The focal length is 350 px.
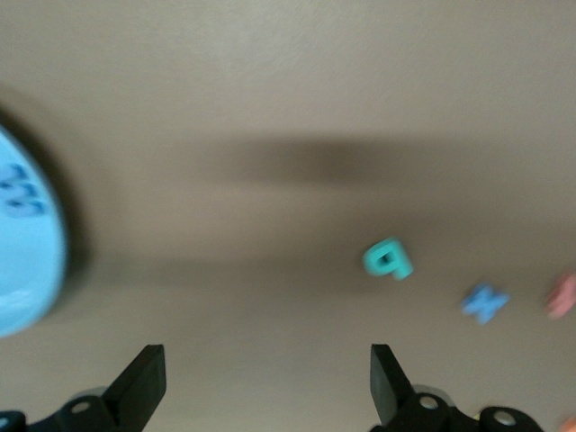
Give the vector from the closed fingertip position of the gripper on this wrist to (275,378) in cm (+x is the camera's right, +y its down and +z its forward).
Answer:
(-0.3, 7.8, 14.4)

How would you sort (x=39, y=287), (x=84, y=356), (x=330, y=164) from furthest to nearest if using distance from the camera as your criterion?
(x=84, y=356) > (x=39, y=287) > (x=330, y=164)

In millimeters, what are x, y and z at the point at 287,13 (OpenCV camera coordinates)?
(-2, -124, 209)

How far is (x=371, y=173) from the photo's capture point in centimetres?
24.1

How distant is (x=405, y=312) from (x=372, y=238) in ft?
0.24

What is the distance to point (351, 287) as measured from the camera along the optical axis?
0.897ft

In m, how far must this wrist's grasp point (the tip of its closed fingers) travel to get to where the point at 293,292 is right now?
0.11

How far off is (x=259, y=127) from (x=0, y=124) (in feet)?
0.58

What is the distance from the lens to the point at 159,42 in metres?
0.22

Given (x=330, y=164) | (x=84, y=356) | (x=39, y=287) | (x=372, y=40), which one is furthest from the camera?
(x=84, y=356)

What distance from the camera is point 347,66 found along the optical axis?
21.8 centimetres

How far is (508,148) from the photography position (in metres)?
0.23

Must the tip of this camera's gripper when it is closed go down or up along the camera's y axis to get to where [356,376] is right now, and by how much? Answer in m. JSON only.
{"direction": "down", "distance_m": 0.075}

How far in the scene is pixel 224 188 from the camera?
0.25 metres

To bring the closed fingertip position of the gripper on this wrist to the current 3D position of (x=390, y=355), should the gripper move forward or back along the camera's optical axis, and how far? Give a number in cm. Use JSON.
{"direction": "back", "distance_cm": 2.8}

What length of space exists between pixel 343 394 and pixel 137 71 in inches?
12.02

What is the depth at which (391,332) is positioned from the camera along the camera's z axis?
11.32 inches

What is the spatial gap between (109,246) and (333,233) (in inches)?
6.74

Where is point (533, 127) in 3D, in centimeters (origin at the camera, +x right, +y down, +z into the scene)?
(15.9, -6.1, 22.7)

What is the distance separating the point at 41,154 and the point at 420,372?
343mm

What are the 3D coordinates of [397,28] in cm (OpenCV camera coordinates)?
(6.5, -11.6, 21.0)

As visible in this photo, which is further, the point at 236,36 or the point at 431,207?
the point at 431,207

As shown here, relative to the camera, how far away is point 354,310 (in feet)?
0.92

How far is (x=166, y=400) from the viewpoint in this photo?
0.32 m

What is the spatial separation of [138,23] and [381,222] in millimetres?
206

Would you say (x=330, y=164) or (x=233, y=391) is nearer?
(x=330, y=164)

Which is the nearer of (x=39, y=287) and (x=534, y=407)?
(x=39, y=287)
